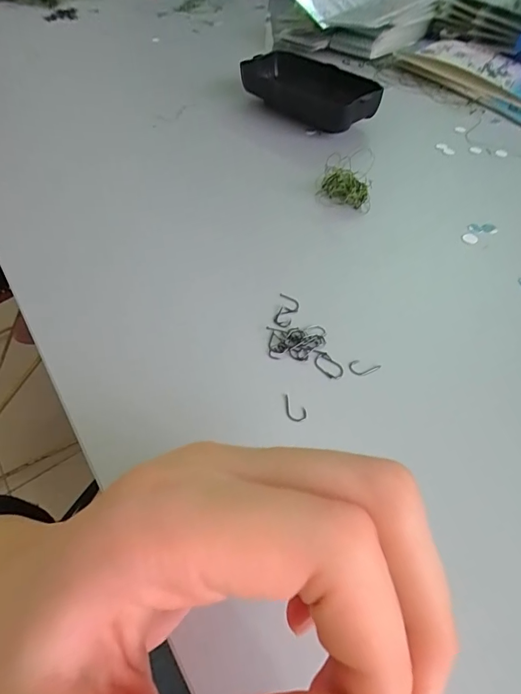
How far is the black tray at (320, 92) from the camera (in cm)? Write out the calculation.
Endpoints: (239, 63), (373, 116)
True span ≈ 10.8 cm
Span in pixels = √((373 − 239)² + (116 − 63)²) = 144 px
Focal length ≈ 410 px
Depth = focal length × true span / span in pixels = 410 × 10.8 / 144 = 30.8 cm
